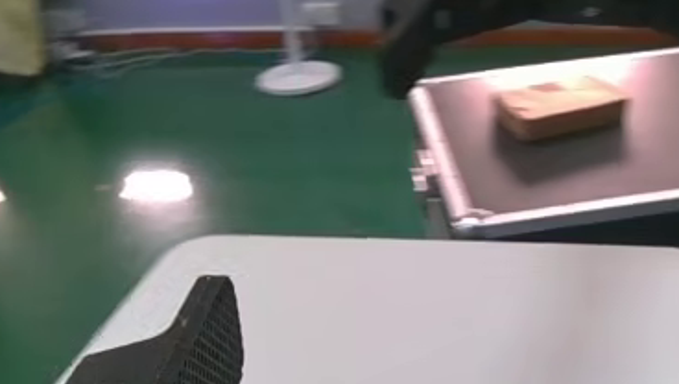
Compared with the spot at pixel (526, 170), is the spot at pixel (368, 87) farther from the camera? Yes or no?
Yes
Estimate the camera's range to the spot at pixel (67, 255).
Estimated at 2.43 meters.
Can you tell me whether the spot at pixel (643, 91) or the spot at pixel (214, 185) is closer to the camera?
Looks like the spot at pixel (643, 91).
What's the as-the-crow-flies distance from the spot at pixel (67, 255) to the spot at pixel (643, 91)?
My estimate is 1.66 meters.
Would you say the spot at pixel (281, 120) or the spot at pixel (82, 233) is farther from the camera?
That's the spot at pixel (281, 120).
How much distance lies between the spot at pixel (526, 170) and the spot at pixel (281, 120), point to point?
1.81 meters or so.
